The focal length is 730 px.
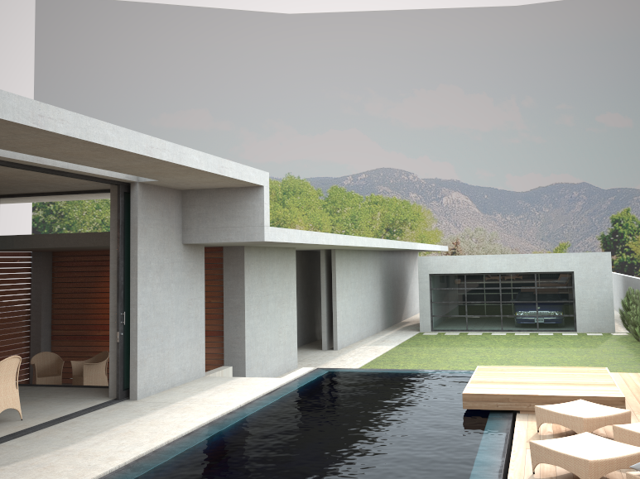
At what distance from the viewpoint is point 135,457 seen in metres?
7.89

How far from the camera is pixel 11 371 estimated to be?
9643 millimetres

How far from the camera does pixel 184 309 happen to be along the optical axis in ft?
41.4

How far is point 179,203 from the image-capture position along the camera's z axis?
1250 centimetres

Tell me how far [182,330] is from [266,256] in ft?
13.7

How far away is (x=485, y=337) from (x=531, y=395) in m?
15.5

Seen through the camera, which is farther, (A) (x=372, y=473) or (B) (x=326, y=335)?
(B) (x=326, y=335)

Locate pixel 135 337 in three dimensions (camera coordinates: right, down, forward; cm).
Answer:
(-276, 145, 1117)

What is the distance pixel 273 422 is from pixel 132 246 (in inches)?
143

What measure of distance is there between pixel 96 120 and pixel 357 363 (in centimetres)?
1246

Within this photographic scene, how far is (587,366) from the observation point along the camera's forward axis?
686 inches

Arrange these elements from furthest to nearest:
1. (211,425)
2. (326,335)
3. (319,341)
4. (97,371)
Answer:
(319,341) → (326,335) → (97,371) → (211,425)

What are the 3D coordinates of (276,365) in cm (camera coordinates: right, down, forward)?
(-97, 285, 1687)

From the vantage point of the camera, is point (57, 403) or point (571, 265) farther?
point (571, 265)

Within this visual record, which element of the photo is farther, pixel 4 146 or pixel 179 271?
pixel 179 271

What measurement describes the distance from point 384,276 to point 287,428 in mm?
19915

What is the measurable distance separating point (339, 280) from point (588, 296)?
9356mm

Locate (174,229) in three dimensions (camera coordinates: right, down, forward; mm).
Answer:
(-2428, -171, 12317)

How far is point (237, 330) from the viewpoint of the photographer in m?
15.2

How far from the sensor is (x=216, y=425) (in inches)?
366

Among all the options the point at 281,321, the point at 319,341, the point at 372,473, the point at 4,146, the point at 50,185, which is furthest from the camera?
the point at 319,341

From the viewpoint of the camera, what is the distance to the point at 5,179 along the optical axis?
34.7 feet

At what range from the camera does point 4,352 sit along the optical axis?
16030mm
